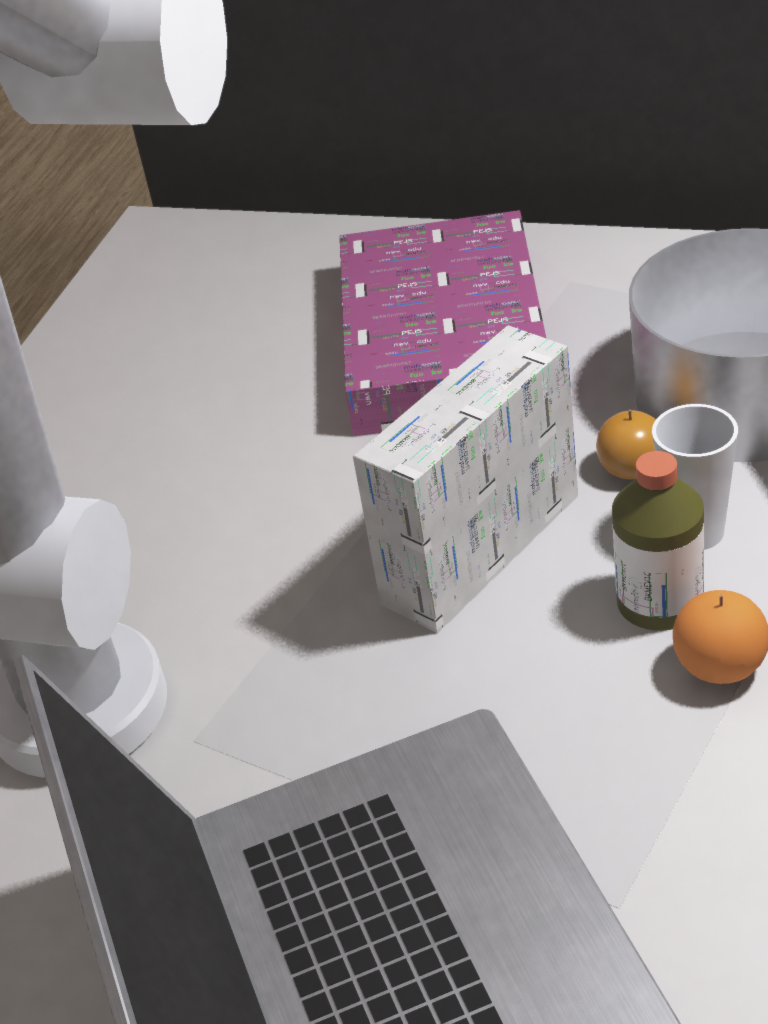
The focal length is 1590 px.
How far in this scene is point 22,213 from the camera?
11.731 ft

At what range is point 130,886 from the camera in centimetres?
92.7

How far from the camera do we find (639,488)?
1.193 m

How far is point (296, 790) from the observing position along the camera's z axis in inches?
45.79

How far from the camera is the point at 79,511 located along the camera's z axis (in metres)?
1.123

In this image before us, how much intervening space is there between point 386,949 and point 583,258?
2.808ft

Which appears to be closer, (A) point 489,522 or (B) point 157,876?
(B) point 157,876

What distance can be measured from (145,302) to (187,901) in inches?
33.82

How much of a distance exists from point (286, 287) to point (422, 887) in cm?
80.4

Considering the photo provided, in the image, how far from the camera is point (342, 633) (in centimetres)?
129.6

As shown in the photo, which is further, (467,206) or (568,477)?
(467,206)

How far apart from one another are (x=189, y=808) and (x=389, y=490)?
28.0 centimetres

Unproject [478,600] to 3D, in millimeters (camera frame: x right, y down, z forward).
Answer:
(77, 73, 1304)

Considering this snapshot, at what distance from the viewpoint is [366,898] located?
108.2 centimetres

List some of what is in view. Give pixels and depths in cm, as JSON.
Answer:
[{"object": "bottle", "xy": [657, 543], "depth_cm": 119.1}]

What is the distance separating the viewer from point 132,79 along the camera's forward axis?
1.010 m

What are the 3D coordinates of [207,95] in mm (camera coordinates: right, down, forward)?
(-118, -280, 1067)

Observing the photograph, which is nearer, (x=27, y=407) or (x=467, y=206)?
(x=27, y=407)
